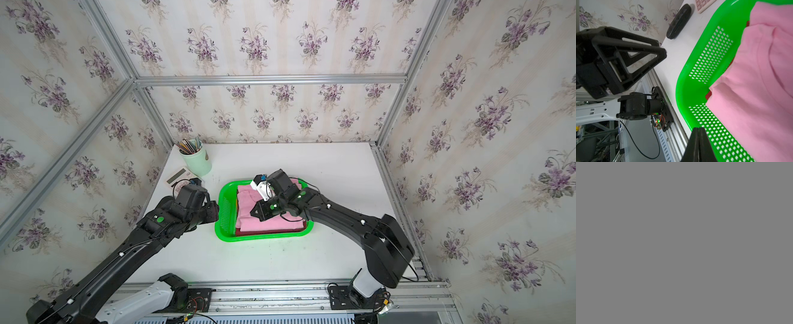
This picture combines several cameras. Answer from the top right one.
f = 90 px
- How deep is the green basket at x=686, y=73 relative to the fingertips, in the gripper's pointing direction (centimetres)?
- 14.0 cm
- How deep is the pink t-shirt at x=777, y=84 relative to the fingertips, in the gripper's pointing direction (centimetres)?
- 5.9 cm
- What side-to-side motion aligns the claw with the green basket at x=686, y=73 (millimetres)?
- 24 mm to the left
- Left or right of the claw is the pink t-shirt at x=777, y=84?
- Right
